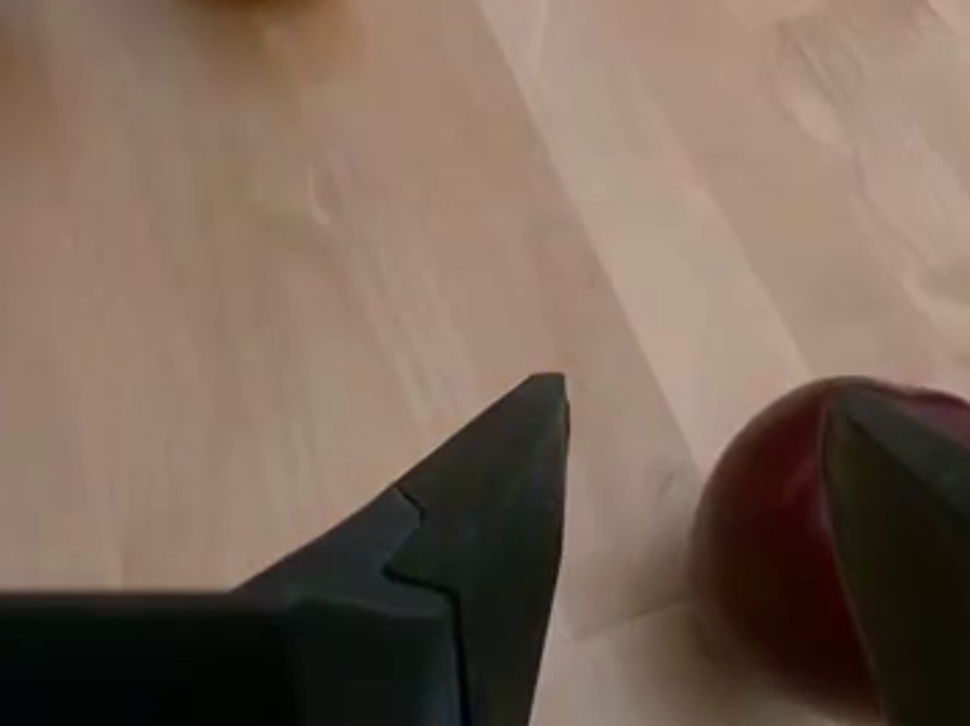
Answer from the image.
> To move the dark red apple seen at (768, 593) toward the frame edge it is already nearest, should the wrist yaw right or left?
left
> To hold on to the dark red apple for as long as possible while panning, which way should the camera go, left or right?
right
